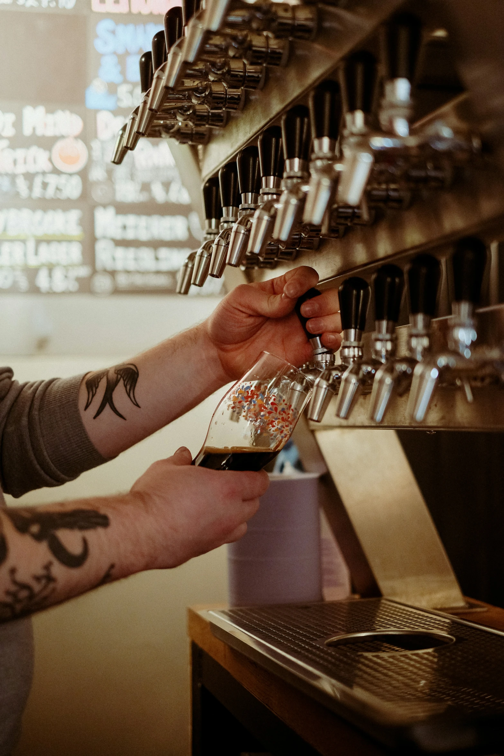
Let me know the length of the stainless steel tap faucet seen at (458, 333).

16 centimetres.

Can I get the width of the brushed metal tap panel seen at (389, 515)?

10 centimetres.

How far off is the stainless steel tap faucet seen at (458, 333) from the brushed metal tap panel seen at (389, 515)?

63 centimetres.

